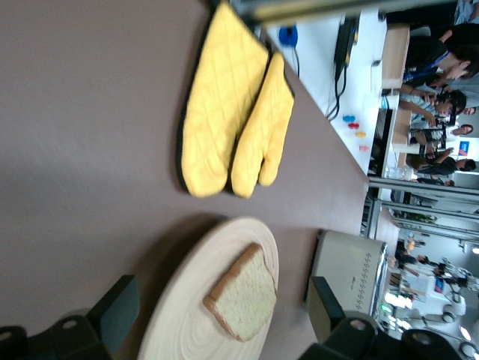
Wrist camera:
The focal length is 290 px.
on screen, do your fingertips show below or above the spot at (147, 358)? Above
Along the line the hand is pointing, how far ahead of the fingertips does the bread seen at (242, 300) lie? Around 24.6 cm
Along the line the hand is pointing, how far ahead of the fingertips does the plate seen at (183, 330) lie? Around 18.8 cm
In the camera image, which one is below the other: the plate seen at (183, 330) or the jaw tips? The plate seen at (183, 330)
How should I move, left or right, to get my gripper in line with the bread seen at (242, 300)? Right
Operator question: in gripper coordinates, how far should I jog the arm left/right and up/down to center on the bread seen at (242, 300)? Right: 1.0 cm, down: 13.0 cm
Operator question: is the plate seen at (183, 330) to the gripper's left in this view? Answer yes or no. Yes
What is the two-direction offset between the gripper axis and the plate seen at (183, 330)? Left: 6.3 cm, down: 14.0 cm
